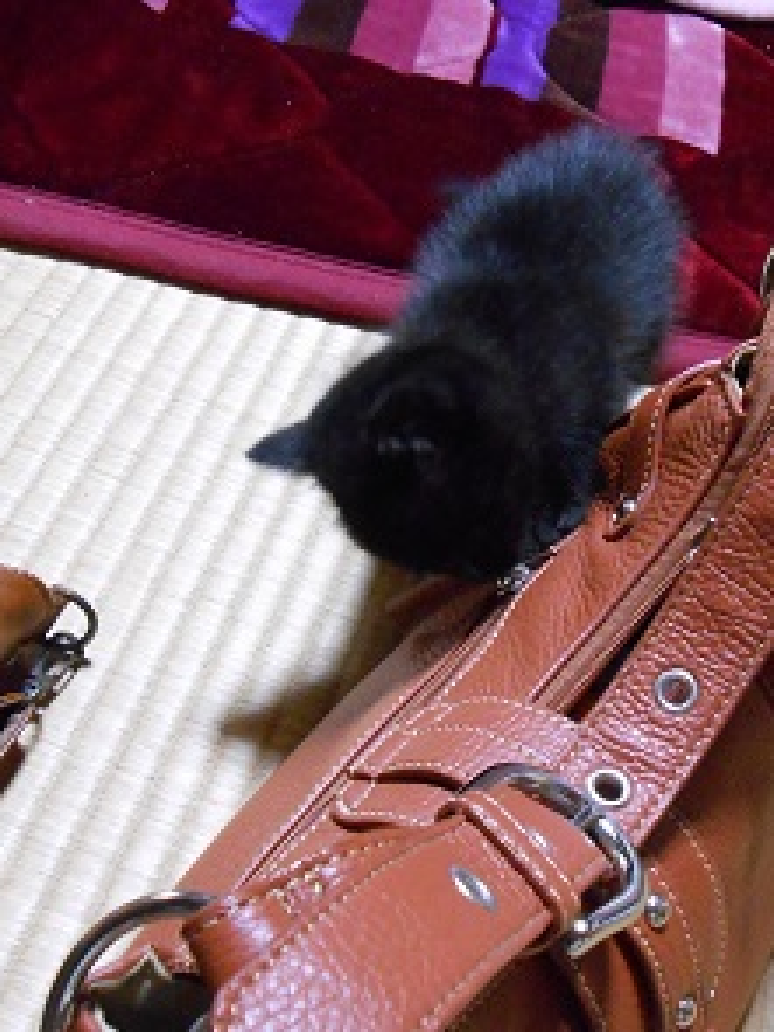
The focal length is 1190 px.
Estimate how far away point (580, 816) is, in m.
0.247
